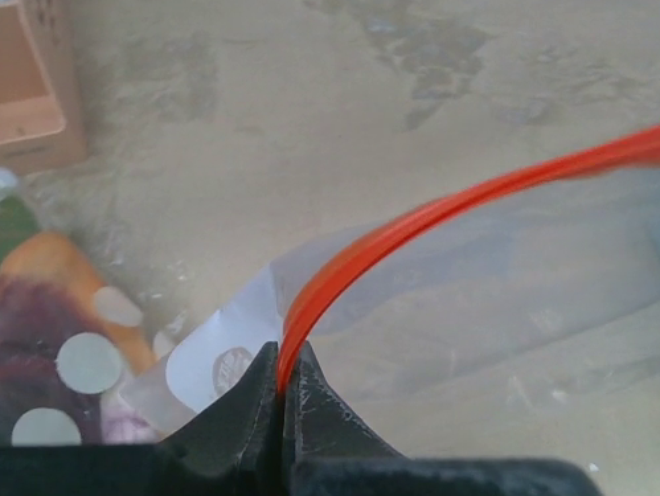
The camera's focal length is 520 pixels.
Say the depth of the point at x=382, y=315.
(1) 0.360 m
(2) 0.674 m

(1)

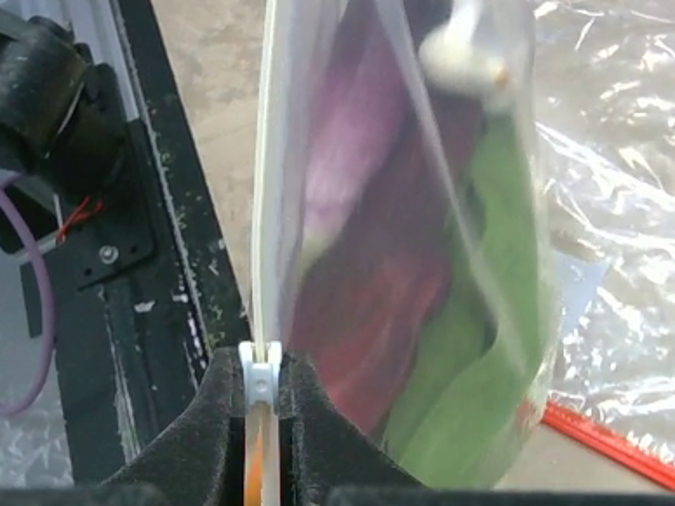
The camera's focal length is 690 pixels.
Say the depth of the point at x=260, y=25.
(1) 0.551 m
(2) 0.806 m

(1)

